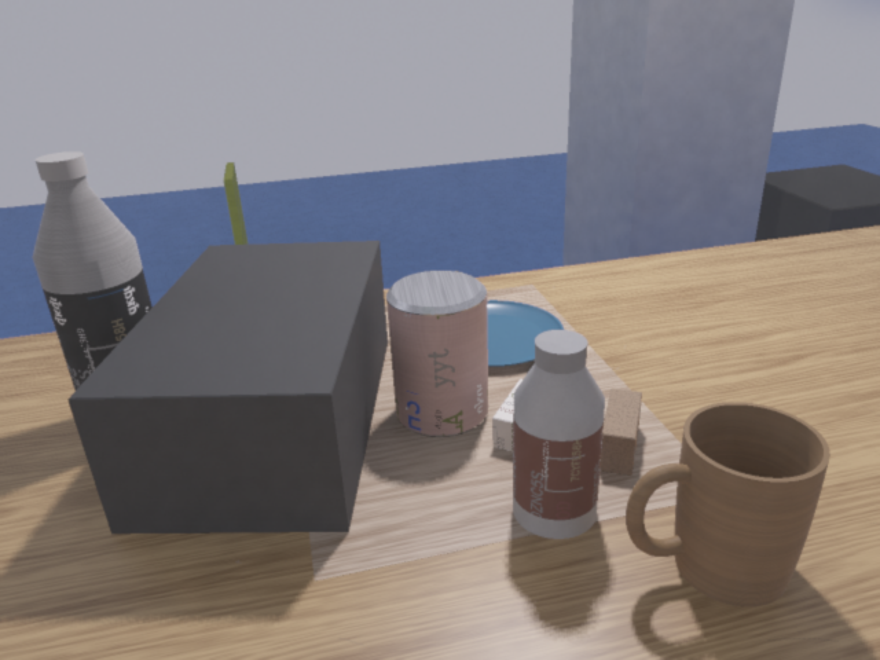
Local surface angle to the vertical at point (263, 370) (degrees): 90 deg
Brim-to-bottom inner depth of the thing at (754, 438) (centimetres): 9 centimetres
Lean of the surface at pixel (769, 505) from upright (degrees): 1 deg
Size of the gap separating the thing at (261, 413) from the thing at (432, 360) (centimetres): 2 centimetres
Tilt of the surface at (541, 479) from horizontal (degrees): 90 deg
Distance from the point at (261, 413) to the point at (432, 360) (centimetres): 14 centimetres
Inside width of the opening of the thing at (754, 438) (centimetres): 7 centimetres
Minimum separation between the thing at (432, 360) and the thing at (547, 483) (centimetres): 7 centimetres
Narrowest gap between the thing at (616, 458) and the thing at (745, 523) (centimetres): 6 centimetres
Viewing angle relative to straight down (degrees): 63 deg
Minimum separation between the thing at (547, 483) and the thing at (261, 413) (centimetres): 10 centimetres
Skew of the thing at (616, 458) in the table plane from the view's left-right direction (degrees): 72 deg
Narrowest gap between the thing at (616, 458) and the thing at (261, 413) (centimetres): 17 centimetres
